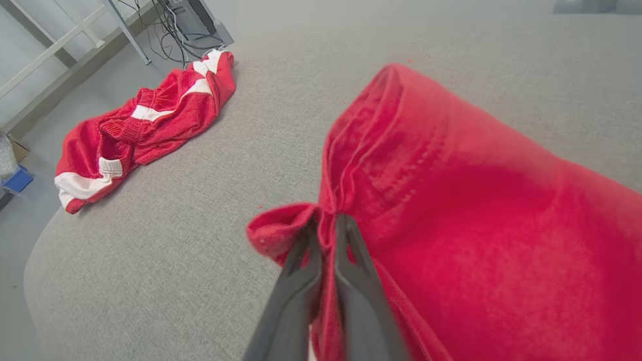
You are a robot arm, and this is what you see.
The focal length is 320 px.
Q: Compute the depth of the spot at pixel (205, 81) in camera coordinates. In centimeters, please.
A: about 35.8 centimeters
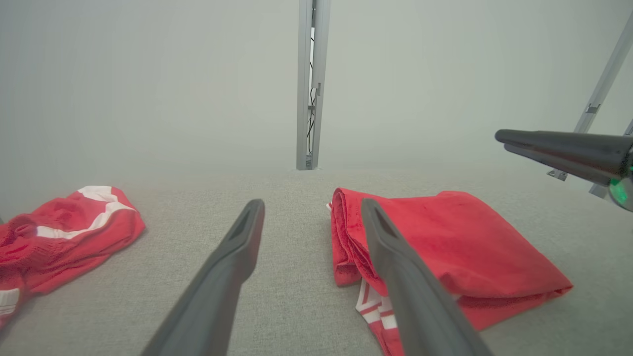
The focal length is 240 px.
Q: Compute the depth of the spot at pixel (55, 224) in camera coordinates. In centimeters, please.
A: about 23.8 centimeters
